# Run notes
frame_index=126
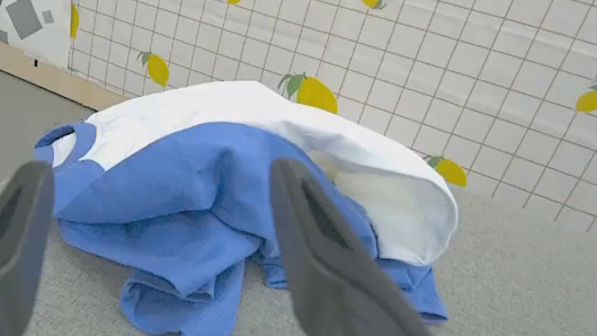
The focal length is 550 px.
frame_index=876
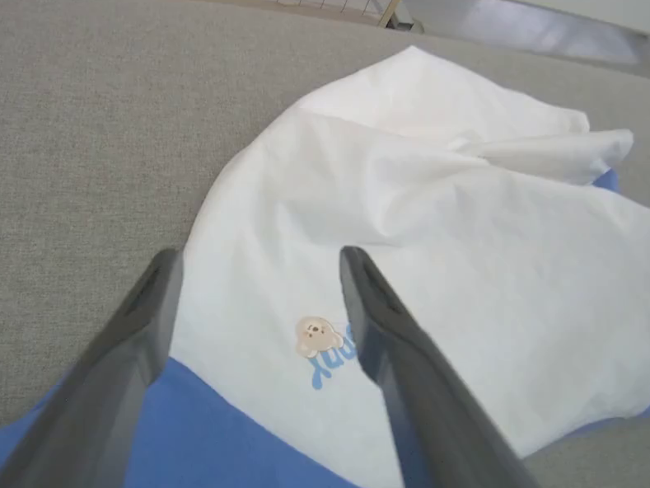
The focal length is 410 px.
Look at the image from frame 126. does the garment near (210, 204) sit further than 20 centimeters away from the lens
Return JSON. {"result": true}
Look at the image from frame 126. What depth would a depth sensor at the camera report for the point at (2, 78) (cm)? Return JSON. {"result_cm": 126.3}
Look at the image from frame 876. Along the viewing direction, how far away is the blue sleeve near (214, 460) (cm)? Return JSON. {"result_cm": 16.8}
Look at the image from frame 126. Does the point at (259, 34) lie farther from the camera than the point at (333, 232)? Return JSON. {"result": true}
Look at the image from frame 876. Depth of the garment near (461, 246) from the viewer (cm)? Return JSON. {"result_cm": 25.7}
